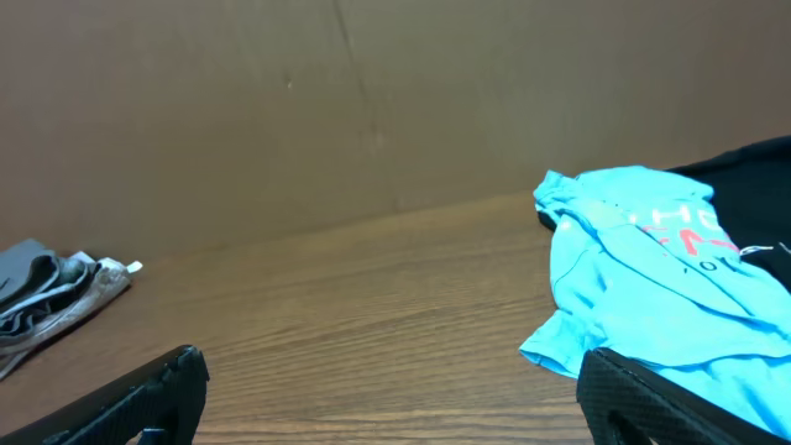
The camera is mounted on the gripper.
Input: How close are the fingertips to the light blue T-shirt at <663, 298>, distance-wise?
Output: About 277 mm.
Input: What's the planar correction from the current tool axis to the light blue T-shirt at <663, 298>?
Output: Right by 196 mm, down by 100 mm.
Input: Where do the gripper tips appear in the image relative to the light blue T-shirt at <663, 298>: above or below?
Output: Below.
